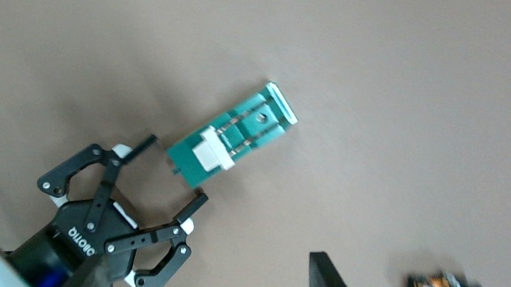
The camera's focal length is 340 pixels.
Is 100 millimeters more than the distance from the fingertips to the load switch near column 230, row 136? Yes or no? no
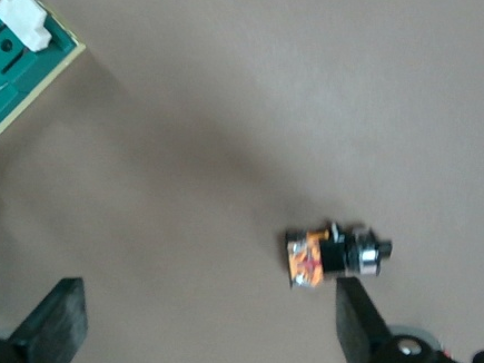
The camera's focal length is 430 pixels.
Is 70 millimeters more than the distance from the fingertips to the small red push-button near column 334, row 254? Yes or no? no
